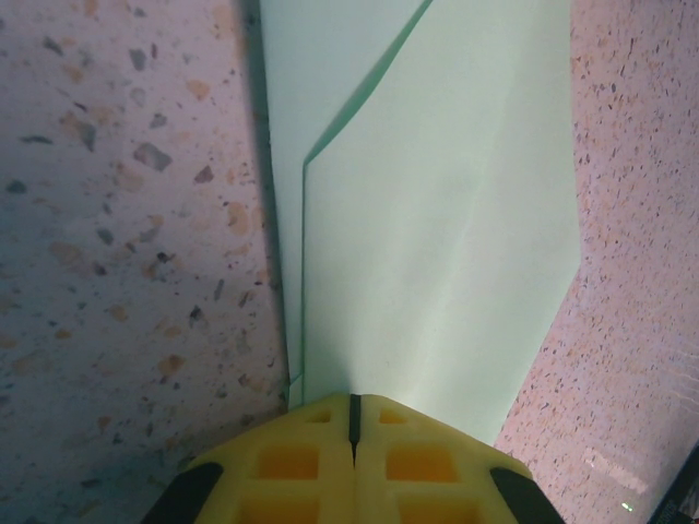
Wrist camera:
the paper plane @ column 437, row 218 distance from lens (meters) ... 0.097
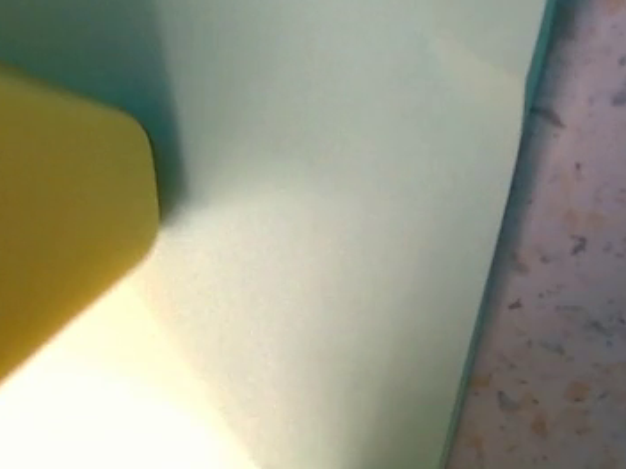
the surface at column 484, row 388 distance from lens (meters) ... 0.073
